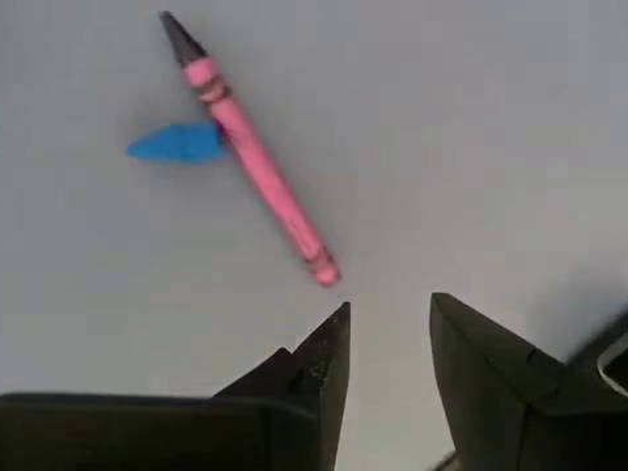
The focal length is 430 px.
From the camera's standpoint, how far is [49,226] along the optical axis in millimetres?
125

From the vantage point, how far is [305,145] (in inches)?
5.29

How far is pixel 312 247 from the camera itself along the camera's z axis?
0.465 ft

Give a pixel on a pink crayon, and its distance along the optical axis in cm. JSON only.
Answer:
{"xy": [251, 165], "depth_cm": 12.8}

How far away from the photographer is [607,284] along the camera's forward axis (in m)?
0.188

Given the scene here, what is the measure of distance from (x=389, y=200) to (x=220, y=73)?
0.222 feet

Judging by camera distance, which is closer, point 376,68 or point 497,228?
point 376,68

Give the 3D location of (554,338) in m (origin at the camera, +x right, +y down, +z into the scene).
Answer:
(0.113, 0.048, 0.191)

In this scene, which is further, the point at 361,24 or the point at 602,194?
the point at 602,194

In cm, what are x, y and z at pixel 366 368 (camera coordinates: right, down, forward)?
(2.2, 5.4, 17.0)

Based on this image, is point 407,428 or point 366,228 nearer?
point 366,228

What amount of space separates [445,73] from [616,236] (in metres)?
0.115

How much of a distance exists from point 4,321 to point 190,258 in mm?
56

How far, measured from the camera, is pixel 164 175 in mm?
128

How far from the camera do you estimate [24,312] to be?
0.432ft

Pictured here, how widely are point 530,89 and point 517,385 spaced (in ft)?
0.405

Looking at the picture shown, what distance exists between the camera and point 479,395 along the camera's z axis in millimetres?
71

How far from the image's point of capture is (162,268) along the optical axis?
0.137 m
